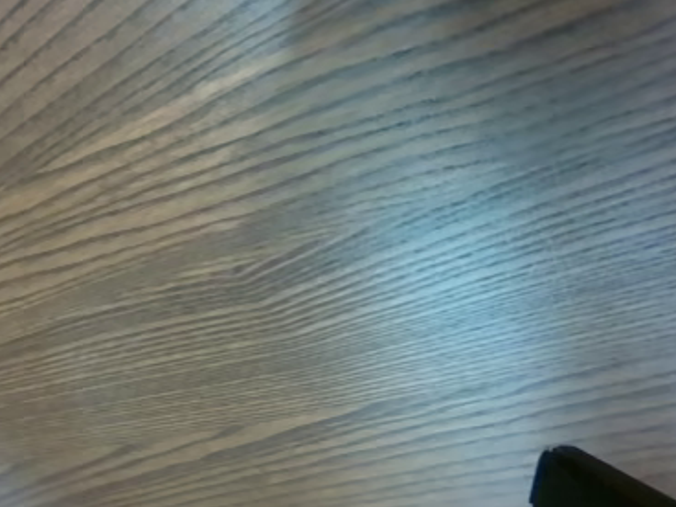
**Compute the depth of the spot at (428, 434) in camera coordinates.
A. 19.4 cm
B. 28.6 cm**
B.

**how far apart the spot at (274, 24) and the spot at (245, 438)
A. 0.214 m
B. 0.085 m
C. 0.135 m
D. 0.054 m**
A.

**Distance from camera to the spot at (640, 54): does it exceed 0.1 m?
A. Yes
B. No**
A.

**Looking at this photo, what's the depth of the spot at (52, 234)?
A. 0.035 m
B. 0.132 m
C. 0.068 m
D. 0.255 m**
D.

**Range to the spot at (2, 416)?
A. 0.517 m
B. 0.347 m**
B.

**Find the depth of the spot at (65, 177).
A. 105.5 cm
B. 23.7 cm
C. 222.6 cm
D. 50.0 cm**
B.

